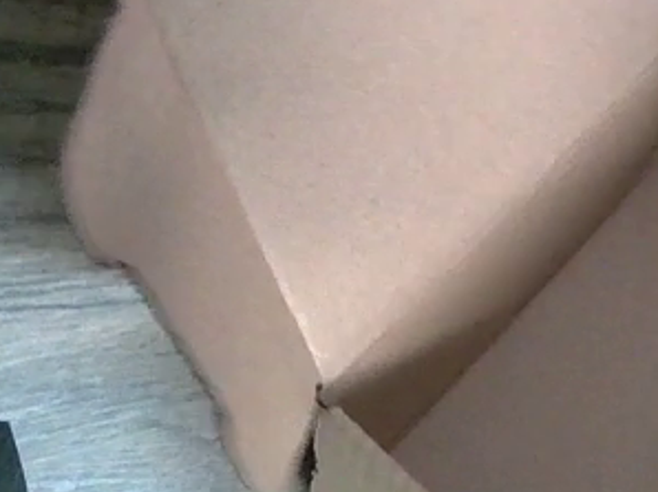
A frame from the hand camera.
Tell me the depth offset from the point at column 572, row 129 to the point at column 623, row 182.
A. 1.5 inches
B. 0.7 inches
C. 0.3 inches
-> A. 1.5 inches
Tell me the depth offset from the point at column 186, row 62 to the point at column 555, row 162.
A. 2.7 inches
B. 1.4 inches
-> A. 2.7 inches
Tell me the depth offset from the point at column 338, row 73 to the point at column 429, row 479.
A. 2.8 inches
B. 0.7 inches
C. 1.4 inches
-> C. 1.4 inches
